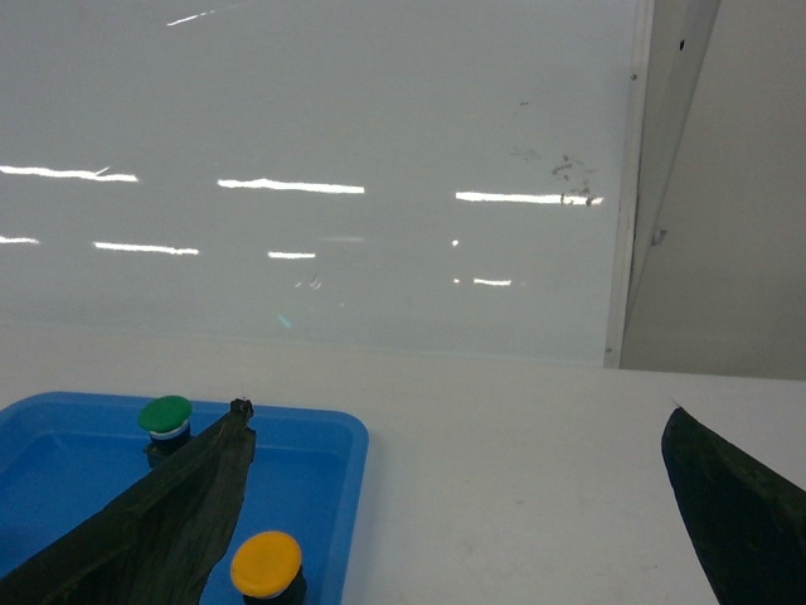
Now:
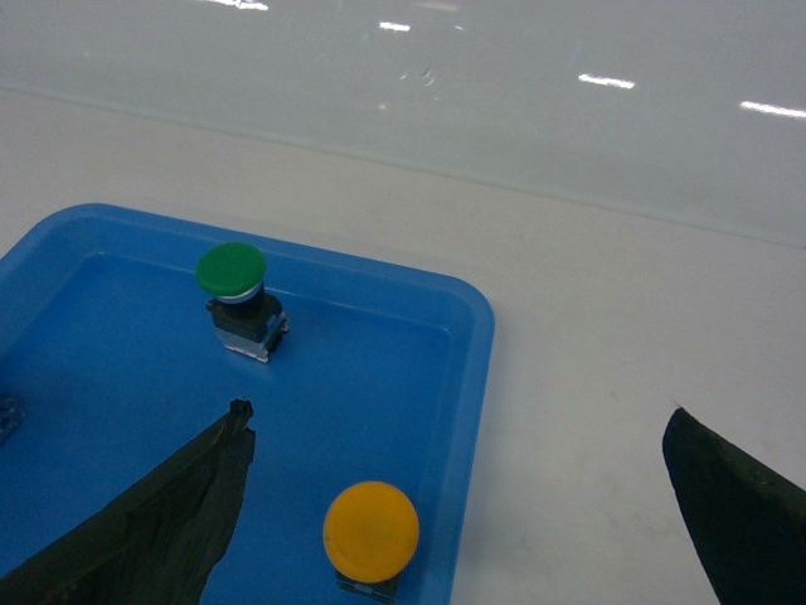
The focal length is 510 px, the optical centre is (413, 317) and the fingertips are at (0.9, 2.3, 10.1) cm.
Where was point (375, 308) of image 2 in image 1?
[279, 444]
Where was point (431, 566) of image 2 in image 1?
out of view
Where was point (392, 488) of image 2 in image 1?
[282, 533]
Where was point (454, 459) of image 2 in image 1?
[337, 534]
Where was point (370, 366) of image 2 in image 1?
[274, 485]
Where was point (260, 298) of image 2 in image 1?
[186, 434]
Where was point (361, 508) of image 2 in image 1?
[259, 547]
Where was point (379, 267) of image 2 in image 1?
[280, 411]
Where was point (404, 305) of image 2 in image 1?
[301, 438]
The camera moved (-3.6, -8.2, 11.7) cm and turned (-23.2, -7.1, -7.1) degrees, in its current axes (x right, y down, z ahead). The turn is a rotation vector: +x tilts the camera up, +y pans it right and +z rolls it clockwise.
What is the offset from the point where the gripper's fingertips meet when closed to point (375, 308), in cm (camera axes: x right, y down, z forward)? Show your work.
Same point in image 1: (279, 444)
Lens distortion: small
Corrected for the turn = (279, 444) rotated by (23.2, 7.1, 7.1) degrees = (345, 221)
Disparity in y = 221 - 308 = -87 px
Pixels from centre = 221 - 317 = -96 px
Depth = (focal length * move down - pixels from centre * move ahead) / disparity = (510 * (-8.2) - (-96) * 11.7) / (-87) = (-4182 - (-1123.2)) / (-87) = -3058.8 / (-87) = 35.2 cm
Right of the camera = (x - centre x) * depth / focal length = (375 - 413) * 35.2 / 510 = -2.6 cm
Down from the camera = (y - centre y) * depth / focal length = (308 - 317) * 35.2 / 510 = -0.6 cm
Offset = (right, down, depth) - fingertips = (-2.6, -0.6, 35.2) - (0.9, 2.3, 10.1) = (-3.5, -2.9, 25.1) cm
Between the fingers? no
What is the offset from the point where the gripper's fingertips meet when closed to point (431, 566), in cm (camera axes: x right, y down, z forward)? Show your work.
Same point in image 1: out of view, so can't triangulate
Depth by eye: about 23.8 cm
Right of the camera = (x - centre x) * depth / focal length = (431 - 413) * 23.8 / 510 = 0.8 cm
Down from the camera = (y - centre y) * depth / focal length = (566 - 317) * 23.8 / 510 = 11.6 cm
Offset = (right, down, depth) - fingertips = (0.8, 11.6, 23.8) - (0.9, 2.3, 10.1) = (-0.1, 9.3, 13.7) cm
Between the fingers? no
